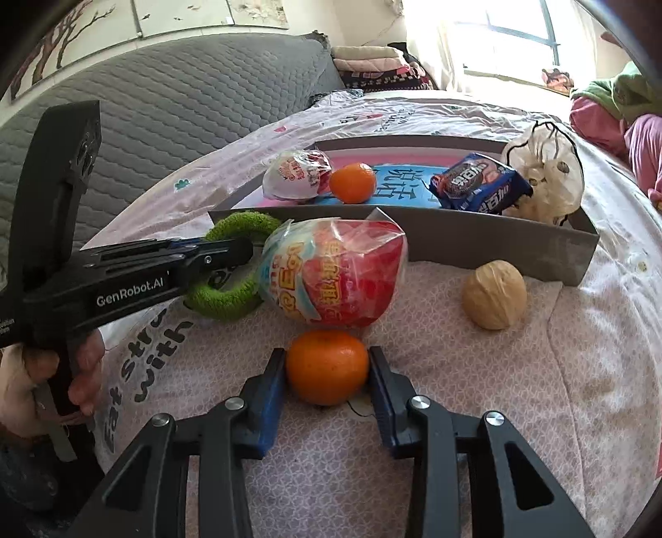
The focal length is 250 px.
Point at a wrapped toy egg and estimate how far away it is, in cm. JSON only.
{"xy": [335, 271], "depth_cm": 10.0}
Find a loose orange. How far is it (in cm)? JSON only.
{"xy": [327, 366], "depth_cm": 9.8}
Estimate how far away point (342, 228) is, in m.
0.108
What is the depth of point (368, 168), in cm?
19.7
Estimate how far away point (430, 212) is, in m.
0.126
